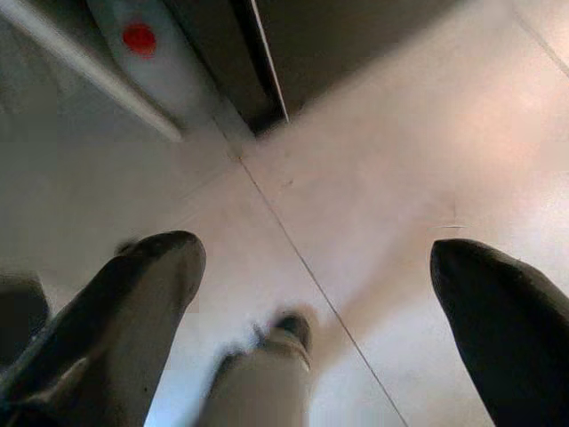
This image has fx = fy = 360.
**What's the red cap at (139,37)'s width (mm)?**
About 41mm

